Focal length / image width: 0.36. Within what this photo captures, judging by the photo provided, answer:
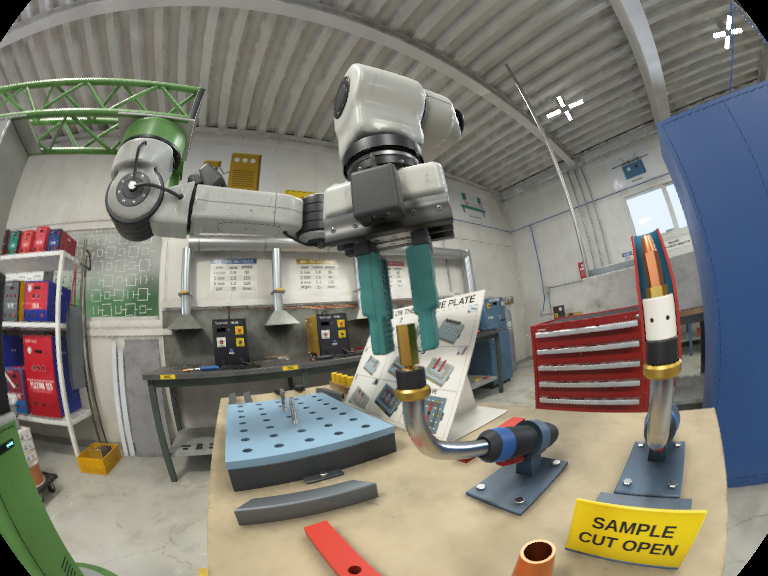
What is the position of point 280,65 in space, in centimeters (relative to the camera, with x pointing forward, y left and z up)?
(194.2, 101.8, 218.8)

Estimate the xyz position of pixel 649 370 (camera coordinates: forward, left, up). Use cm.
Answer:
(9.8, -15.0, -4.7)

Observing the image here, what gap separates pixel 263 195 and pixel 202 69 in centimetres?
279.5

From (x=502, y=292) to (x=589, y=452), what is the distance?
494.4 cm

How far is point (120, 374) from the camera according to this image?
5.443ft

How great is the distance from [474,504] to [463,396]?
0.330 metres

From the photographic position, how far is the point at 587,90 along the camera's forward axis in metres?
2.267

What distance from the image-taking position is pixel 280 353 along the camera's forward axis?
2.638m

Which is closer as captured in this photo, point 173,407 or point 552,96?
point 173,407

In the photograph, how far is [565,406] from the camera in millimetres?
1167

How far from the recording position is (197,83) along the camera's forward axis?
1.853 m

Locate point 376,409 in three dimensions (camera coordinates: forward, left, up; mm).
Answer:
(612, 18, -290)

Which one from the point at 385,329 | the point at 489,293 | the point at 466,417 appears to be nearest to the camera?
the point at 385,329

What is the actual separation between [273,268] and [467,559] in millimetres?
2789

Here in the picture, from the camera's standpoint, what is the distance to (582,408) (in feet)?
3.538

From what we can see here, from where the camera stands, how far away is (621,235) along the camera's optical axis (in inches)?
131.02

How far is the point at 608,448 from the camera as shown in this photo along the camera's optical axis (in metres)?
0.240

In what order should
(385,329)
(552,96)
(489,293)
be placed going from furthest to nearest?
(489,293) > (552,96) > (385,329)

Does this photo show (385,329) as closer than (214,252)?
Yes

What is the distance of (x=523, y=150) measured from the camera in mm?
3856

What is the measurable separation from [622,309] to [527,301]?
4.119 metres

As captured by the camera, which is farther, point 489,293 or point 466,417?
point 489,293

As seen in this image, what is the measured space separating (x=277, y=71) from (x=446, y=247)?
337.0 centimetres
